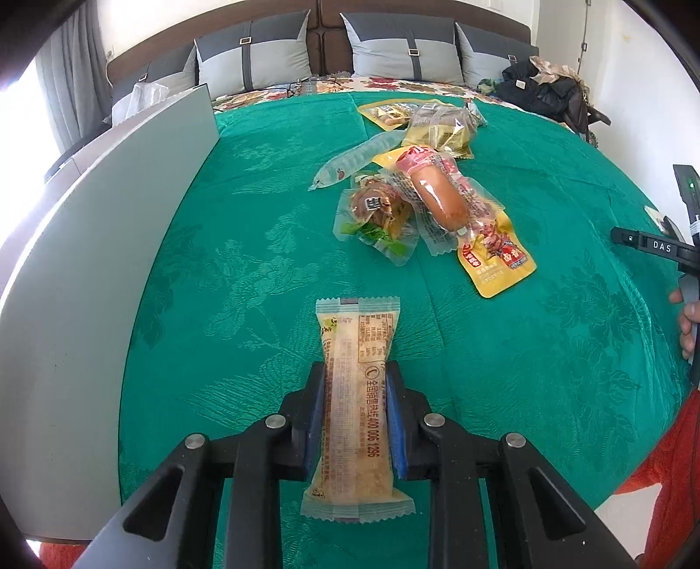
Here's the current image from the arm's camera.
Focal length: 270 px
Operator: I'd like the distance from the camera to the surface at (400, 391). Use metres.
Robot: approximately 0.095 m
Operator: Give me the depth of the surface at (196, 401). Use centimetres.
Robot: approximately 11.9 cm
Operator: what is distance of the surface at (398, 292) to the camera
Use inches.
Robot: approximately 6.1 in
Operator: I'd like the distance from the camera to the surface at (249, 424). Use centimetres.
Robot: approximately 11.4 cm
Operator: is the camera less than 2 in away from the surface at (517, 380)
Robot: no
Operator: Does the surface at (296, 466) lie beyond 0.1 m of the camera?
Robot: no
